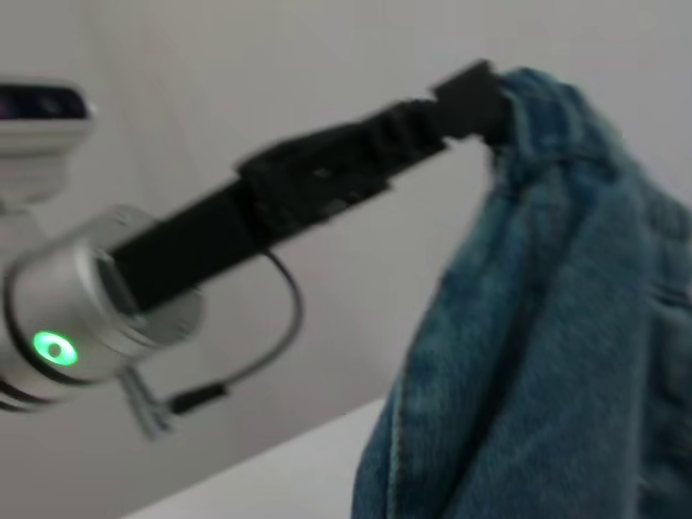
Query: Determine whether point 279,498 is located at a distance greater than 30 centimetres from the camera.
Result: Yes
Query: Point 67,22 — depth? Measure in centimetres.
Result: 91.6 centimetres from the camera.
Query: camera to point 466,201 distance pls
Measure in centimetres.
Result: Approximately 53.5 centimetres.
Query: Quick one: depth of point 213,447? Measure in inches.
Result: Roughly 38.0 inches.
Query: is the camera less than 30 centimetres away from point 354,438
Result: No
